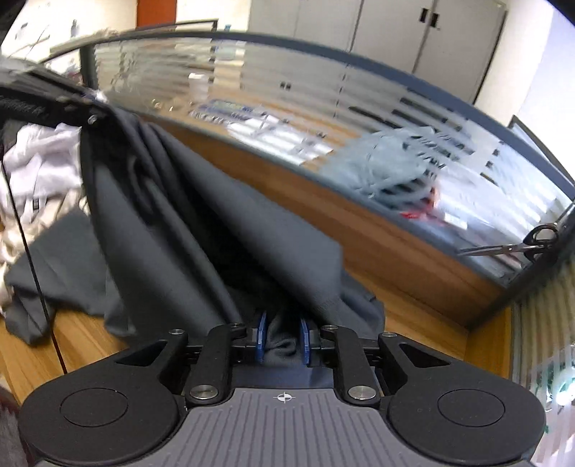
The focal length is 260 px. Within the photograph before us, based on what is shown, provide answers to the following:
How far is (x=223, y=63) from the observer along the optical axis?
14.04 inches

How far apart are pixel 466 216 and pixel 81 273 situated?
64.4 centimetres

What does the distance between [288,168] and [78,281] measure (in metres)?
0.42

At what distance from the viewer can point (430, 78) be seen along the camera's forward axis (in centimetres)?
154.8

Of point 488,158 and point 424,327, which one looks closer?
point 488,158

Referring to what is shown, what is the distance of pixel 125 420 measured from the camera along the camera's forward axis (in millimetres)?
38

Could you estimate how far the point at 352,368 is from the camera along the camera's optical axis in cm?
6.3

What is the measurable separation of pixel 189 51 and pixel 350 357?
523 mm

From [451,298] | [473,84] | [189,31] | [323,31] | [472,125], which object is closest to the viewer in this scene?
[472,125]

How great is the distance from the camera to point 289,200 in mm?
477

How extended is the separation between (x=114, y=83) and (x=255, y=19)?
86.76 inches

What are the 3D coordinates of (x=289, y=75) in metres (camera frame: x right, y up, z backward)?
(0.009, 0.245, -0.328)

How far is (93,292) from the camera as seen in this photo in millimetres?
358

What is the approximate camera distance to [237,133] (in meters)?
0.45

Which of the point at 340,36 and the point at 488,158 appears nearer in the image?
the point at 488,158

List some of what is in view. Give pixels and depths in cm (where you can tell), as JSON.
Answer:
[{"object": "dark grey garment", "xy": [201, 230]}, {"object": "wooden desk", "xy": [402, 316], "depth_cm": 43.0}, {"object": "thin dark cable", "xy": [32, 264]}]

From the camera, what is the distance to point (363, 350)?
0.242 feet

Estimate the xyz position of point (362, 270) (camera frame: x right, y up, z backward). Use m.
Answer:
(0.152, -0.052, -0.489)
